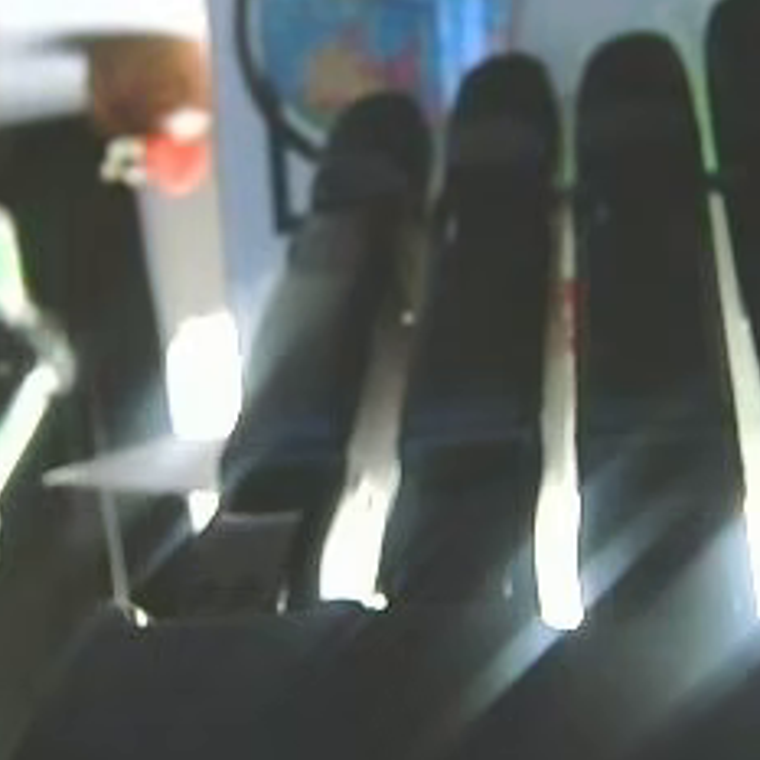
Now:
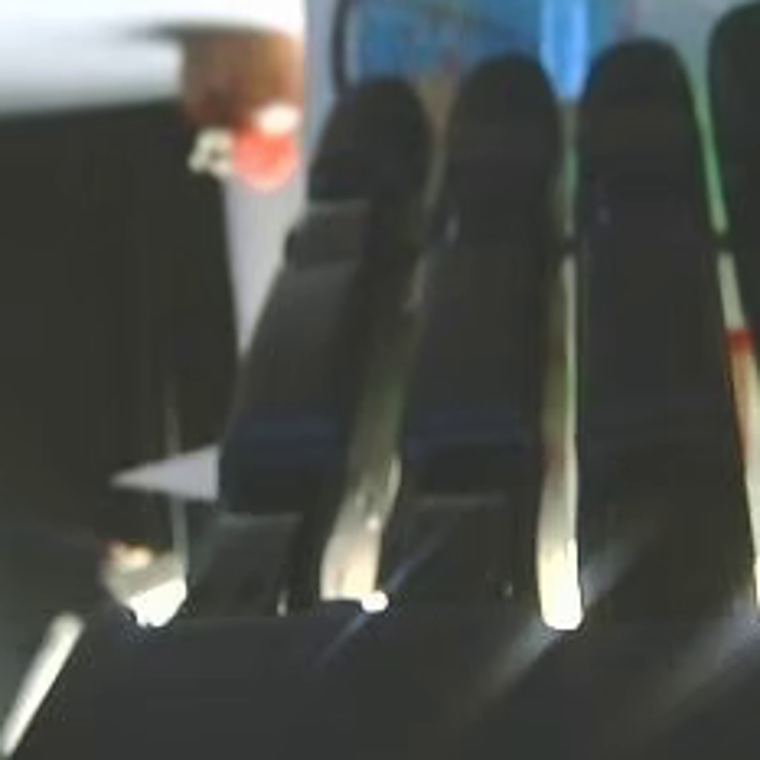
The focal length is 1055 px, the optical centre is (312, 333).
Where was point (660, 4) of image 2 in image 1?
out of view
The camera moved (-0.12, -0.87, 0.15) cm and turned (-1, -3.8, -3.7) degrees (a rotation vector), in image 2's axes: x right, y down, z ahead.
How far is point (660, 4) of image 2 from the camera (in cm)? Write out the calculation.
Match in image 1: out of view, so can't triangulate
Estimated depth ≈ 18.5 cm
